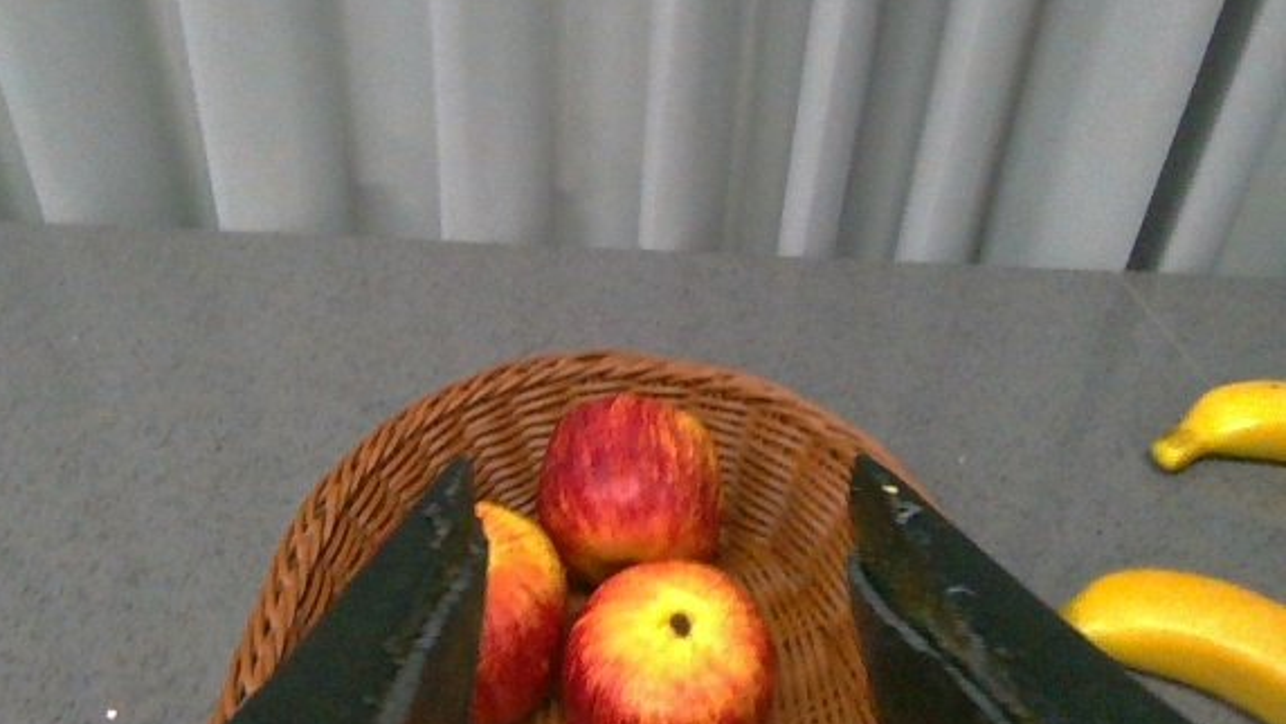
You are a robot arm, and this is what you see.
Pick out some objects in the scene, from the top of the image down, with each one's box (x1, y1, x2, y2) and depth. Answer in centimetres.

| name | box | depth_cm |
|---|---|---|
| yellow banana | [1151, 380, 1286, 472] | 43.7 |
| red apple | [537, 393, 722, 585] | 31.8 |

